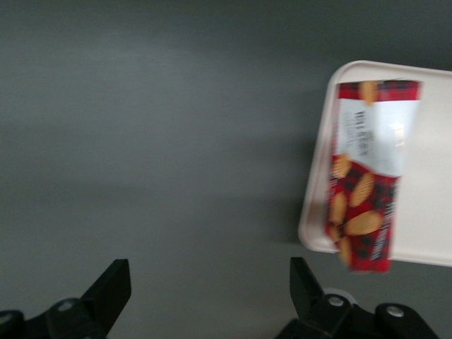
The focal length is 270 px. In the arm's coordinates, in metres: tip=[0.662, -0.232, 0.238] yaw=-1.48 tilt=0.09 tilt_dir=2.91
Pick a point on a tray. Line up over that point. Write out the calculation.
Tray: at (422, 224)
Going straight down, the gripper lands at: (222, 171)
Error right in the image ≈ 0.287 m
Error up in the image ≈ -0.079 m
Image right, in the arm's axes = (cos(yaw), sin(yaw)) = (cos(-1.48), sin(-1.48)) = (0.091, -0.996)
Image up, in the arm's axes = (-sin(yaw), cos(yaw)) = (0.996, 0.091)
Move = error right · image right + error up · image up = 0.287 · (0.091, -0.996) + (-0.079) · (0.996, 0.091) = (-0.053, -0.293) m
Goal = tip + move = (0.662, -0.232) + (-0.053, -0.293) = (0.609, -0.525) m
Length of the move = √((-0.053)² + (-0.293)²) = 0.298 m
Lined up before moving (within 0.02 m)? 0.298 ≥ 0.02, so no
